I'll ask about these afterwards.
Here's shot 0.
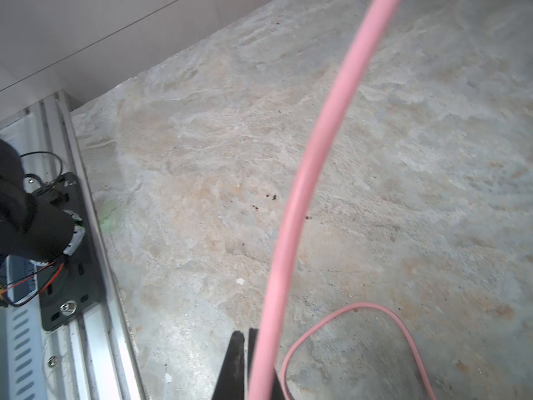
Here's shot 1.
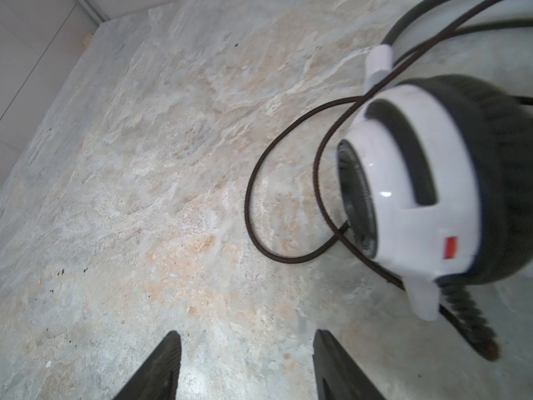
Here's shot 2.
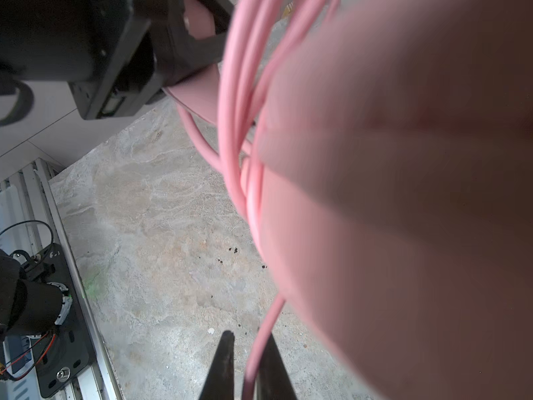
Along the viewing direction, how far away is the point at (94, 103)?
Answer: That's 103 mm.
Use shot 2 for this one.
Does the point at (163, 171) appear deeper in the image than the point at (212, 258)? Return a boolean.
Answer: True
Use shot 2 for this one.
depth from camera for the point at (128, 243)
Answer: About 339 mm from the camera.
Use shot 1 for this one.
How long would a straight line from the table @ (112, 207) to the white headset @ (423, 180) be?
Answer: I'd say 337 mm.
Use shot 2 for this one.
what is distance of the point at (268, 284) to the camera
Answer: Roughly 295 mm.
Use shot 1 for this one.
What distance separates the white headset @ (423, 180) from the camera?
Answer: Estimated at 93 mm.
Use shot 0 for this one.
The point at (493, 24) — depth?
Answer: 382 mm or so.
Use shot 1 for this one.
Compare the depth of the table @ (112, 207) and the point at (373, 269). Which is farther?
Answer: Looks like the table @ (112, 207).
